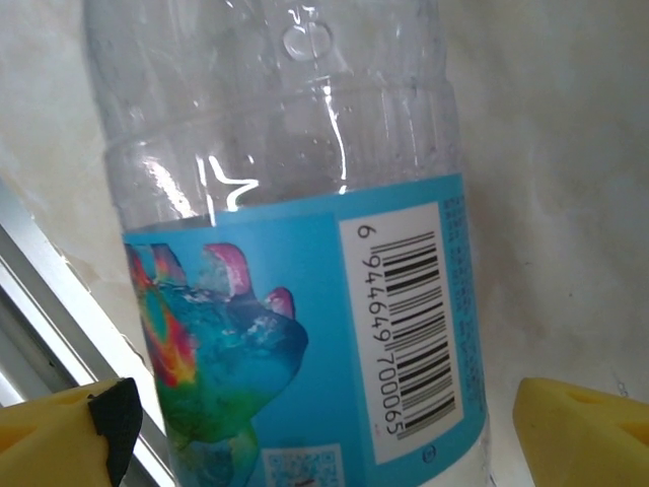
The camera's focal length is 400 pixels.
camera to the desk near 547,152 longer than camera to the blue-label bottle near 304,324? Yes.
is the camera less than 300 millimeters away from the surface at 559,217 Yes.
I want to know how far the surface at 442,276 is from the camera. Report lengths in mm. 63 millimeters.
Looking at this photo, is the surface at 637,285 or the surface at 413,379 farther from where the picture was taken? The surface at 637,285.
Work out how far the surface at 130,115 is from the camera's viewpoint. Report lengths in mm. 122 millimeters.
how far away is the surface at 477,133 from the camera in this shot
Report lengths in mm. 115 millimeters.
